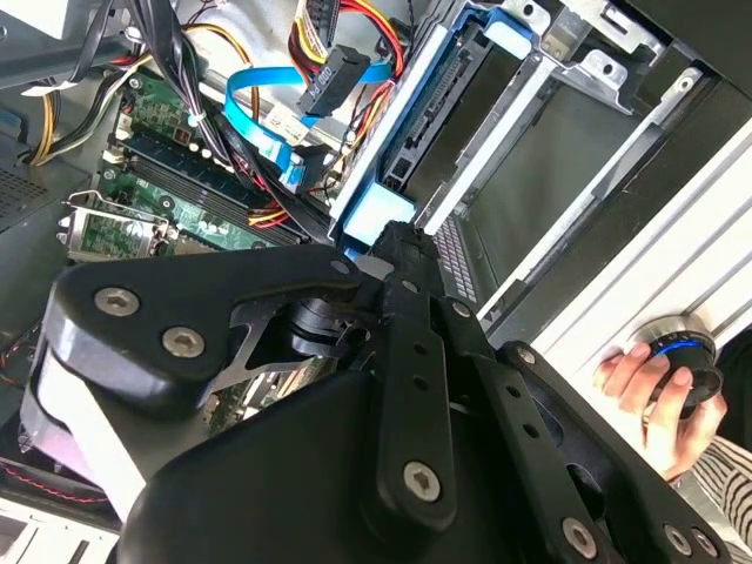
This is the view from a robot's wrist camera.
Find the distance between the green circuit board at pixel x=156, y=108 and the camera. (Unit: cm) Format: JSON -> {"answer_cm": 31.4}
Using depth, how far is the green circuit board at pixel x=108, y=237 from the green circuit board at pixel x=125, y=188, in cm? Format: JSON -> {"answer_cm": 4.9}
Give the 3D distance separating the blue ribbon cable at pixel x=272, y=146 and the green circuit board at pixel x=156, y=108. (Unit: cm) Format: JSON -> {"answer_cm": 20.4}
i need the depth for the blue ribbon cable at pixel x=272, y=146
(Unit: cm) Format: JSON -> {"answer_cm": 15.9}
